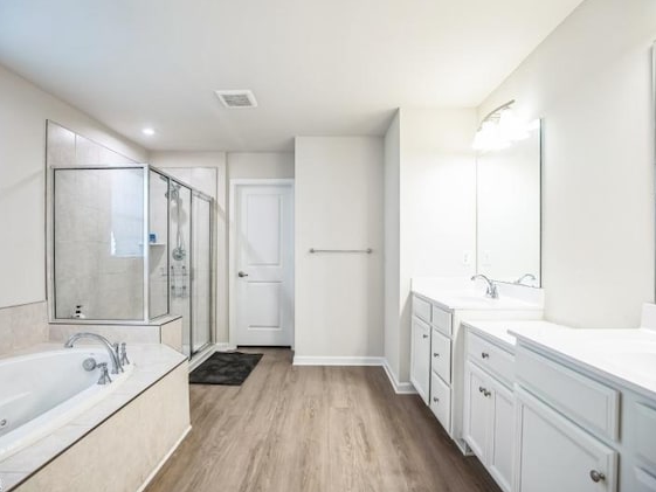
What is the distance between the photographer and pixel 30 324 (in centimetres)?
212

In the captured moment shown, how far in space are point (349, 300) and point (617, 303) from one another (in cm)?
219

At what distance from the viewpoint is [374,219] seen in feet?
11.0

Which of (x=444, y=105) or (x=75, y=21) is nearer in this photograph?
(x=75, y=21)

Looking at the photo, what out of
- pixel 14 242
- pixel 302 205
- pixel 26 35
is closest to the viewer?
pixel 26 35

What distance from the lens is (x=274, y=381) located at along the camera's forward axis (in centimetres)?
285

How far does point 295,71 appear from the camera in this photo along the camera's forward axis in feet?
6.94

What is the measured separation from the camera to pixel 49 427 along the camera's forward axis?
1.15 meters

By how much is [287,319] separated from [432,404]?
2.04 m

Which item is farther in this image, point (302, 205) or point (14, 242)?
point (302, 205)

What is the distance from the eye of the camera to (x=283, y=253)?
385 centimetres

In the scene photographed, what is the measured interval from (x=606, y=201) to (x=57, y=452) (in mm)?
2461

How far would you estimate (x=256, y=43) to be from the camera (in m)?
1.82

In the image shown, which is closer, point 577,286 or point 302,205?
point 577,286

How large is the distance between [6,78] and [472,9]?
2897 millimetres

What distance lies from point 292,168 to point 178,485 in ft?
10.4

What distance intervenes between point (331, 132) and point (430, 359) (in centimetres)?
230

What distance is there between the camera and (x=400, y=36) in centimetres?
181

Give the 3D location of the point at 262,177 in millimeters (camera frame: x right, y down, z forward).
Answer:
(-820, -851, 3809)

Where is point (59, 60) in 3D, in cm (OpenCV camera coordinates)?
(-171, -118, 190)

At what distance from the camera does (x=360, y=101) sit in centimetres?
255

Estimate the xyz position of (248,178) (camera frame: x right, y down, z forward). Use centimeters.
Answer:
(-100, -84, 381)

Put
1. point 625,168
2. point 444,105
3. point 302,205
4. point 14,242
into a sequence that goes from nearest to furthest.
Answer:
1. point 625,168
2. point 14,242
3. point 444,105
4. point 302,205
